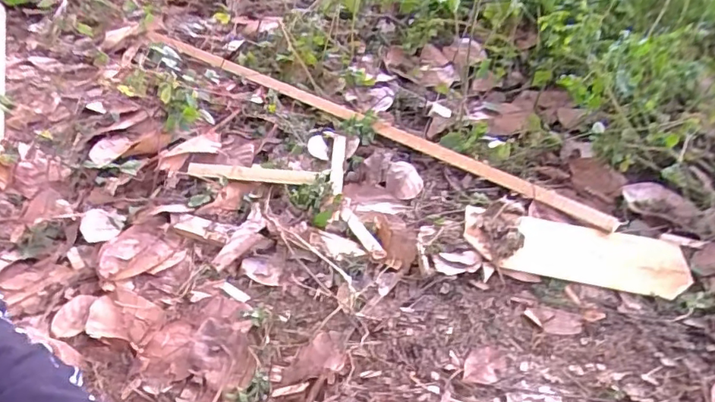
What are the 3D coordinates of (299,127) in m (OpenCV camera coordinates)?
(-0.107, -0.136, 0.978)

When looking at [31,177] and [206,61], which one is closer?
[31,177]

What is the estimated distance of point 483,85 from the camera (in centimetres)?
113.9

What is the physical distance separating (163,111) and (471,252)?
2.078 ft

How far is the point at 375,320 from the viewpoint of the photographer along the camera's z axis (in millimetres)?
648

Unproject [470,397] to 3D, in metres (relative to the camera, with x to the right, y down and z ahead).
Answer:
(0.124, 0.216, 0.582)

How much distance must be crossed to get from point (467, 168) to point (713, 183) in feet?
1.29

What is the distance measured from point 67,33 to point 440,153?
921mm

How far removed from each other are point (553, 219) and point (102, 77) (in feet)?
3.01

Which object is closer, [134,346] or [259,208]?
[134,346]

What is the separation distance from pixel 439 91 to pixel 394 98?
135mm

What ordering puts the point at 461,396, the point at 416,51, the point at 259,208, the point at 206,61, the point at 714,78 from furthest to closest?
the point at 416,51 > the point at 206,61 > the point at 714,78 > the point at 259,208 > the point at 461,396

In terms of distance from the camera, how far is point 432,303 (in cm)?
67.8

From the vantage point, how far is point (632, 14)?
4.173ft

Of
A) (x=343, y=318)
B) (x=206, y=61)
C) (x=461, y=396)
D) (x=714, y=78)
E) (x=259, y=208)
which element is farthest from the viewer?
(x=206, y=61)

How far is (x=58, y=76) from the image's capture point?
3.687ft

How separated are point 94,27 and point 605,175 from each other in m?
1.12

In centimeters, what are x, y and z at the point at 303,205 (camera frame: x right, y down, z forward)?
(-7.9, 0.7, 78.0)

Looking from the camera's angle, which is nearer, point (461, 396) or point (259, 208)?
point (461, 396)

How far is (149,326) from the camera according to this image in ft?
2.09

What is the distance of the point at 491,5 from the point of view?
1.34m

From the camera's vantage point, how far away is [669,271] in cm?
73.5

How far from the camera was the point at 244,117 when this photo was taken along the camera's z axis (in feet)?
3.20
